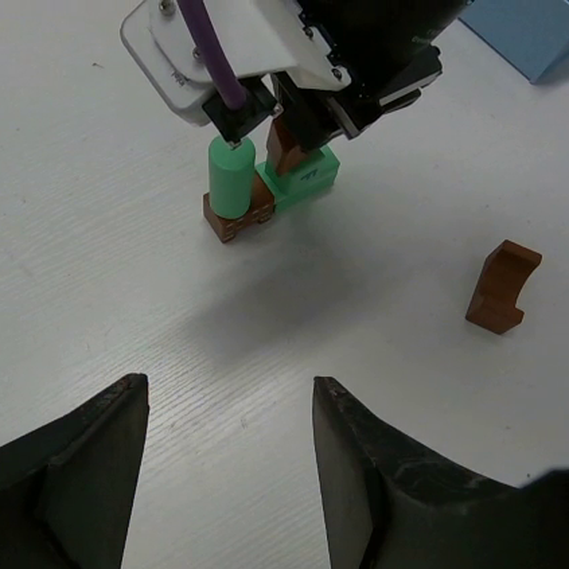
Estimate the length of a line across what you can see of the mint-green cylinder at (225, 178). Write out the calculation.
Real span ~ 2.8 cm
Edges: (209, 178), (252, 178)
Apparent span = 252 - 209 = 43 px
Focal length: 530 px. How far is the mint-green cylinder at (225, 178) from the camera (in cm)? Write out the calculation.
Depth = focal length * real span / apparent span = 530 * 2.8 / 43 = 34.5 cm
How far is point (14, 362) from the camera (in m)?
0.37
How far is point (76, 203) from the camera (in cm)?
40.8
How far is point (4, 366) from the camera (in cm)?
36.7
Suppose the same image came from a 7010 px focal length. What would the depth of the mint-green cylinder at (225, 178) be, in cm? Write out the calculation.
Depth = focal length * real span / apparent span = 7010 * 2.8 / 43 = 456.5 cm
